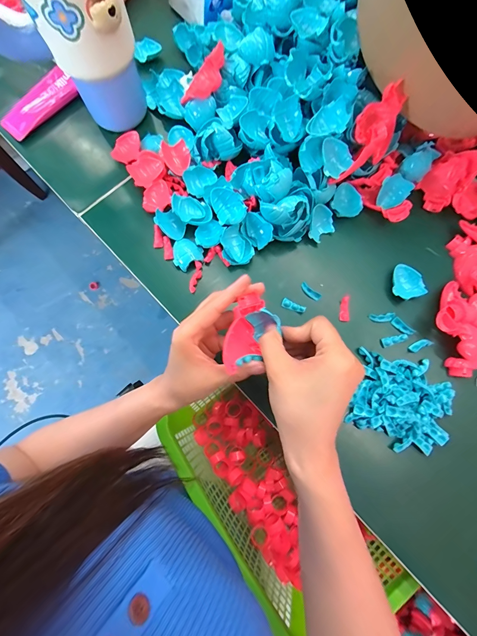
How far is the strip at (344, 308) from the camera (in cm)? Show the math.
Opposite edges: (345, 295), (344, 322)
Actual span ≈ 3.3 cm
Apparent span = √((345 − 344)² + (322 − 295)²) = 27 px
Focal length ≈ 300 px
Distance = focal length × actual span ÷ apparent span = 300 × 3.3 ÷ 27 = 36.7 cm
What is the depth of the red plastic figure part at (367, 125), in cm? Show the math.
Opposite edges: (401, 79), (329, 183)
Actual span ≈ 15.1 cm
Apparent span = √((401 − 329)² + (183 − 79)²) = 126 px
Distance = focal length × actual span ÷ apparent span = 300 × 15.1 ÷ 126 = 36.0 cm
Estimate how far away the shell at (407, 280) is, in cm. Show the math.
Opposite edges: (405, 264), (405, 300)
Actual span ≈ 4.5 cm
Apparent span = 300 − 264 = 36 px
Distance = focal length × actual span ÷ apparent span = 300 × 4.5 ÷ 36 = 37.5 cm
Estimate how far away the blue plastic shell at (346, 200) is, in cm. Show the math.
Opposite edges: (346, 182), (346, 217)
Actual span ≈ 4.6 cm
Apparent span = 217 − 182 = 35 px
Distance = focal length × actual span ÷ apparent span = 300 × 4.6 ÷ 35 = 39.4 cm
